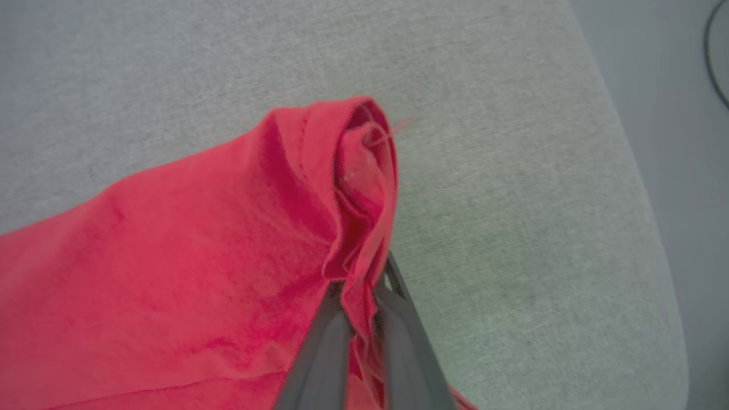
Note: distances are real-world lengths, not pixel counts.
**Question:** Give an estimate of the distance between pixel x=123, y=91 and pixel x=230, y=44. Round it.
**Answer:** Roughly 7 centimetres

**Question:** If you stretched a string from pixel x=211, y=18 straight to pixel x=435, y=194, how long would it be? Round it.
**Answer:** Roughly 17 centimetres

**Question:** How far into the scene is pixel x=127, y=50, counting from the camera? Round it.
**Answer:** Roughly 17 centimetres

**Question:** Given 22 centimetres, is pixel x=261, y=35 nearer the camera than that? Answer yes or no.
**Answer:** Yes

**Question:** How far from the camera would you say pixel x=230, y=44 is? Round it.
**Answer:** Roughly 17 centimetres

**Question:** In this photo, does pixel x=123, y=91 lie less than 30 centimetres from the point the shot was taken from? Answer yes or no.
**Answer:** Yes

